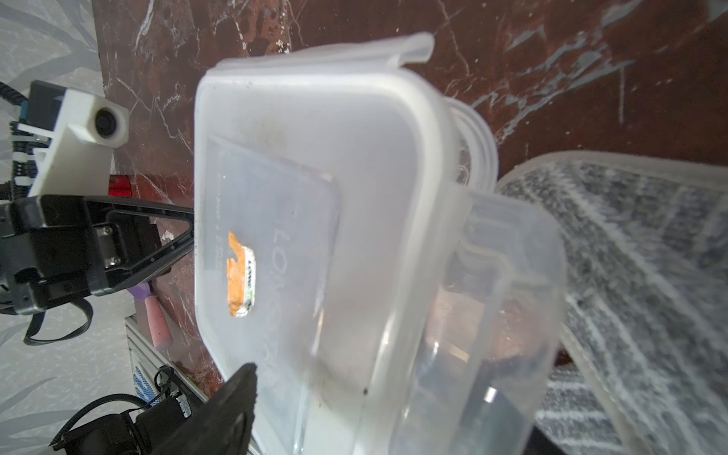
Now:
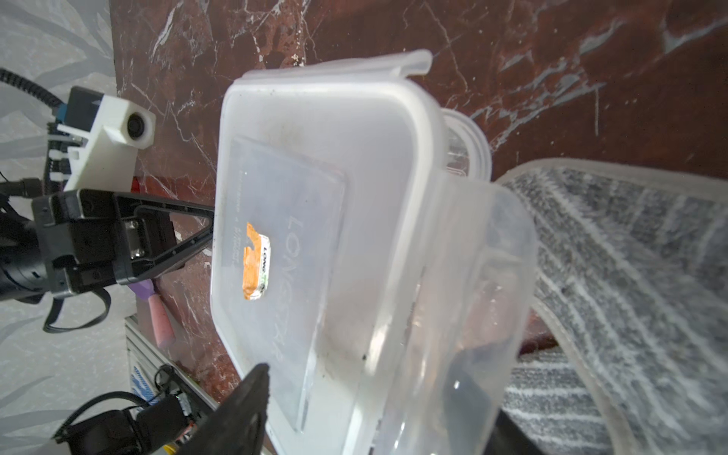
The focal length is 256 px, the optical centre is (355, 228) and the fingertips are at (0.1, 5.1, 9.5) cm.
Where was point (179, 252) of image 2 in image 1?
[158, 259]
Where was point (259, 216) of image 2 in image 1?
[241, 225]
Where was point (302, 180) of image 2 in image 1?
[286, 187]
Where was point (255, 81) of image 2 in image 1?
[229, 71]
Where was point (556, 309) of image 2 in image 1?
[571, 323]
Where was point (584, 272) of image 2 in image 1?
[606, 284]
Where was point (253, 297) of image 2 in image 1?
[239, 313]
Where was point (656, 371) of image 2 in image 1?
[694, 404]
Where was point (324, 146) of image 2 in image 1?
[311, 147]
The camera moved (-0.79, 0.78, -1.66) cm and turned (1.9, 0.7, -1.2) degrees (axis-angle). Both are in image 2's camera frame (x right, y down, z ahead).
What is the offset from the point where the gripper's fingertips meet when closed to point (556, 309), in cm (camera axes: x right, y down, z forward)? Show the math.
Match in image 1: (571, 323)
Lens distortion: small
With the camera's turn undone = (571, 323) rotated by (-1.9, -0.7, 1.2) degrees = (566, 336)
Parallax in y = 336 - 309 = 27 px
Pixels from centre = 336 - 228 = 108 px
Depth = (focal length * move down - pixels from centre * move ahead) / parallax = (256 * 0.78 - 108 * (-1.66)) / 27 = (199.68 - (-179.28)) / 27 = 378.96 / 27 = 14.0 cm
Right of the camera ~ 11.0 cm
Down from the camera ~ 4.1 cm
Offset = (right, down, depth) - fingertips = (11.0, 4.1, 14.0) - (0.1, 5.1, 9.5) = (10.9, -1.0, 4.5) cm
Between the fingers? no
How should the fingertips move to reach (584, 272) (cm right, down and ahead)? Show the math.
Match in image 1: (606, 284)
Lens distortion: small
With the camera's turn undone = (606, 284) rotated by (-1.9, -0.7, 1.2) degrees = (601, 297)
Parallax in y = 297 - 272 = 25 px
Pixels from centre = 297 - 228 = 69 px
Depth = (focal length * move down - pixels from centre * move ahead) / parallax = (256 * 0.78 - 69 * (-1.66)) / 25 = (199.68 - (-114.54)) / 25 = 314.22 / 25 = 12.6 cm
Right of the camera ~ 11.3 cm
Down from the camera ~ 2.0 cm
Offset = (right, down, depth) - fingertips = (11.3, 2.0, 12.6) - (0.1, 5.1, 9.5) = (11.2, -3.1, 3.1) cm
Between the fingers? no
